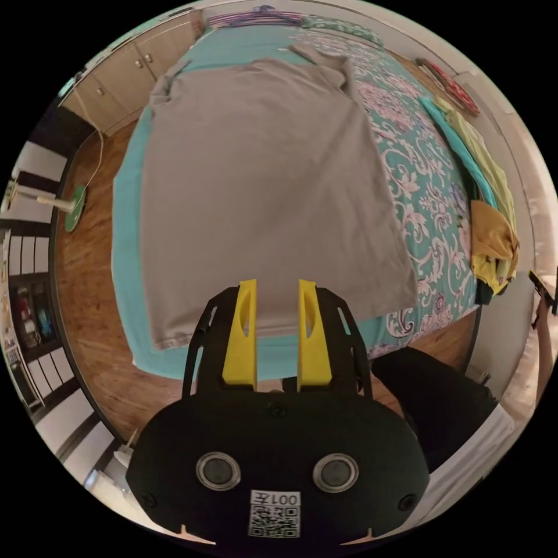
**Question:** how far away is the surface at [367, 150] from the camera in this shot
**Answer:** about 0.245 metres

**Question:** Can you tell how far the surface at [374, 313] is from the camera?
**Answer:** about 0.263 metres

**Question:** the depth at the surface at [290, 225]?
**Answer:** about 0.242 metres

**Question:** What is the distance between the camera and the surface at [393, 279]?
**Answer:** about 0.264 metres

